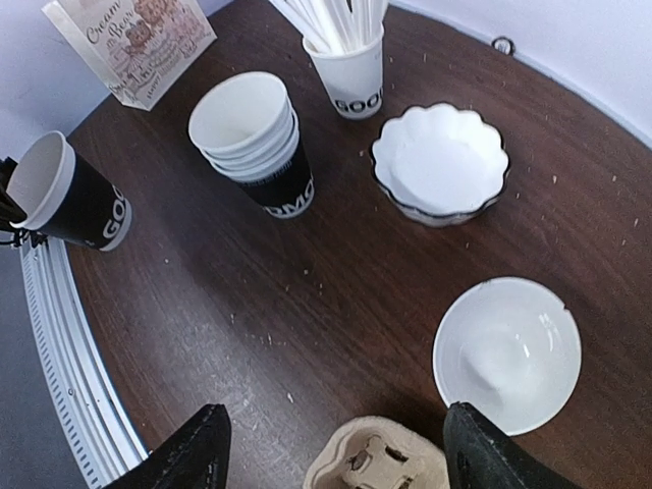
Please compare the scalloped white bowl at (x=439, y=163) and the cream bowl at (x=506, y=350) and say which is nearer to the camera. -> The cream bowl is the nearer one.
Which of pixel (x=148, y=227) or pixel (x=264, y=162) is the shorter distance from the camera? -> Looks like pixel (x=264, y=162).
How much larger is the depth of pixel (x=139, y=99) than that of pixel (x=492, y=196)? Measure in metres. Roughly is fine. -> Around 0.22 m, I think.
depth check: pixel (x=83, y=172) vs pixel (x=83, y=290), which is farther -> Pixel (x=83, y=290) lies farther out.
Range to pixel (x=601, y=372)? Measure in metres. Roughly is fine. -> Estimated at 0.24 m.
Length of the straight line joining the cream bowl at (x=506, y=350) and the scalloped white bowl at (x=439, y=163)? Measure in metres. Roughly is fine. -> Around 0.20 m, point to point.
Distance of pixel (x=83, y=290) relative to pixel (x=83, y=172)? Measure in metres. Roughly is fine. -> I get 0.27 m.
